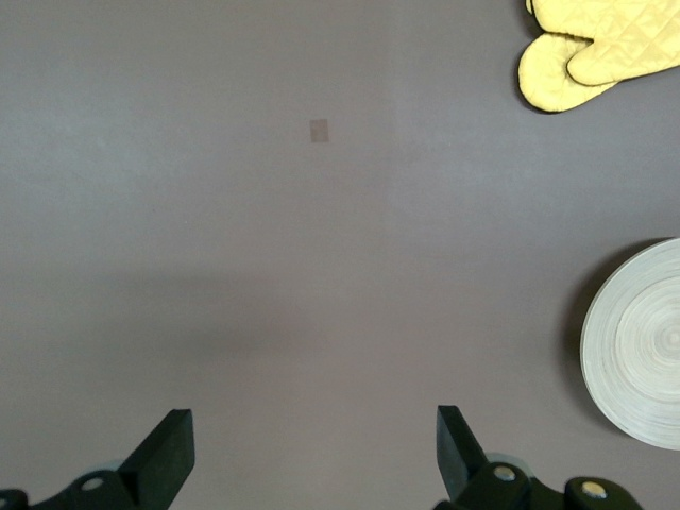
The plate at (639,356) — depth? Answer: 22.2 inches
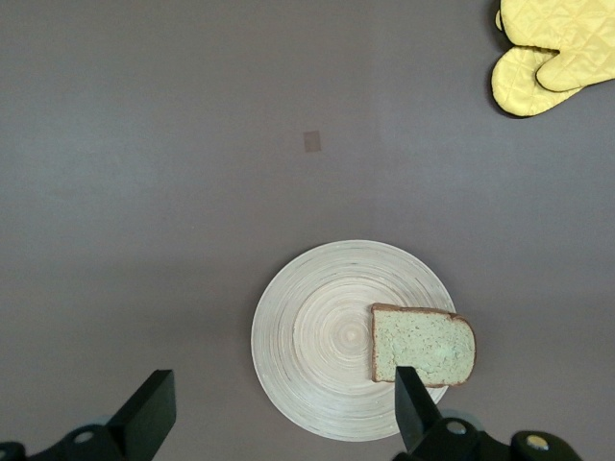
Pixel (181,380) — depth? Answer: 23.1 inches
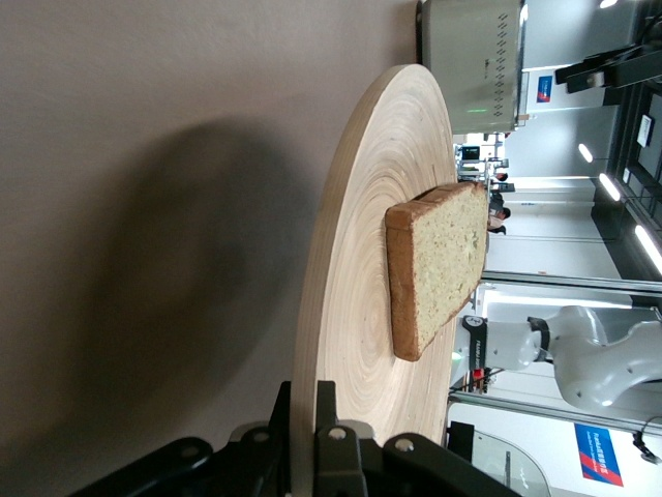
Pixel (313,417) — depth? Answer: 4.9 inches
